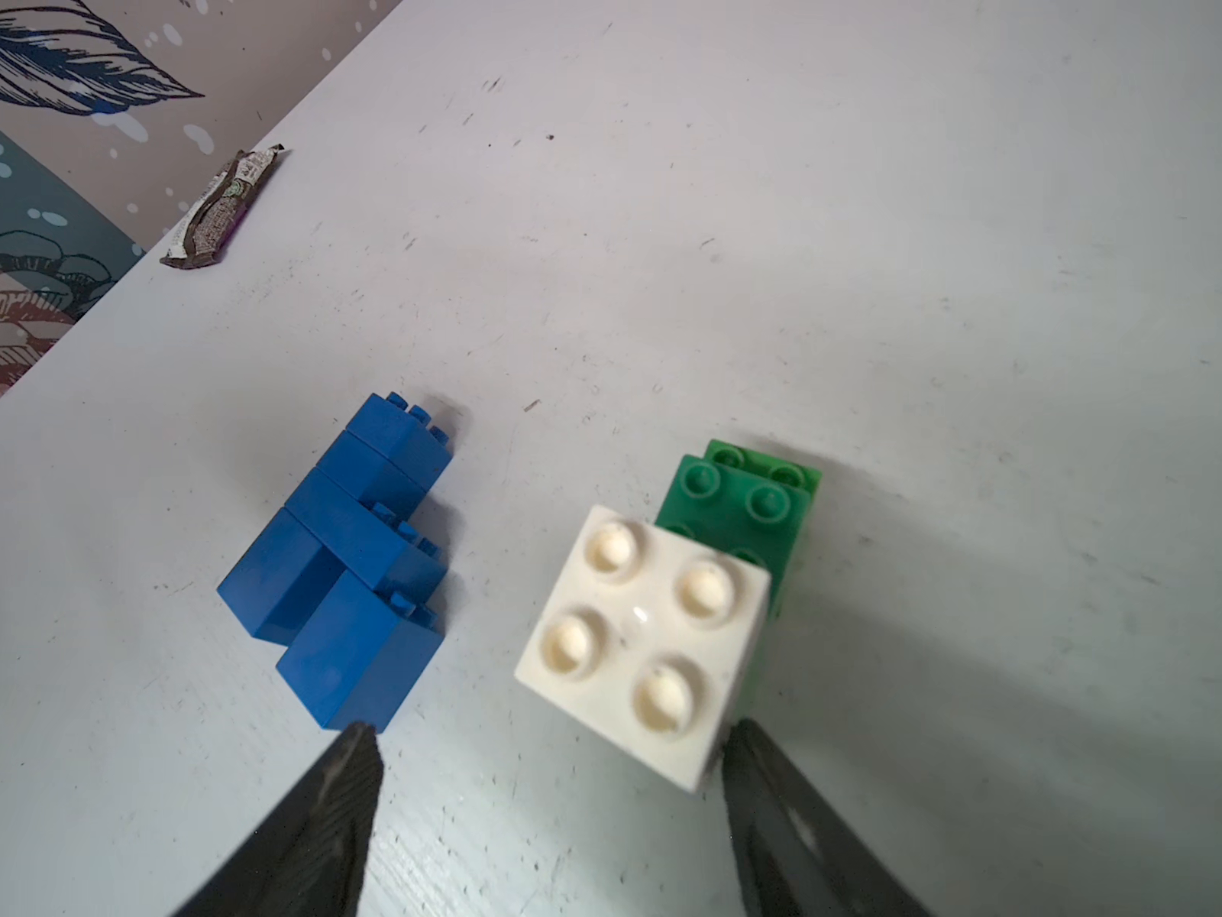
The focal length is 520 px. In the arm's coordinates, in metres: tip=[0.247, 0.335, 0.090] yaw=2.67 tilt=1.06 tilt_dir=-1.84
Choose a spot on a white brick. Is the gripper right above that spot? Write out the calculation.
White brick: at (646, 636)
Where the gripper would land: (637, 770)
Gap right in the image: about 0.021 m
Gap up in the image: about 0.013 m
Image right, in the arm's axes = (cos(yaw), sin(yaw)) = (cos(2.67), sin(2.67)) = (-0.891, 0.454)
Image up, in the arm's axes = (-sin(yaw), cos(yaw)) = (-0.454, -0.891)
Move = gap right * image right + gap up * image up = 0.021 * (-0.891, 0.454) + 0.013 * (-0.454, -0.891) = (-0.025, -0.002) m
Target = tip + move = (0.247, 0.335) + (-0.025, -0.002) = (0.222, 0.333) m
Length of the move = sqrt((-0.025)^2 + (-0.002)^2) = 0.025 m
Lined up (within 0.02 m)? 0.025 >= 0.02, so no
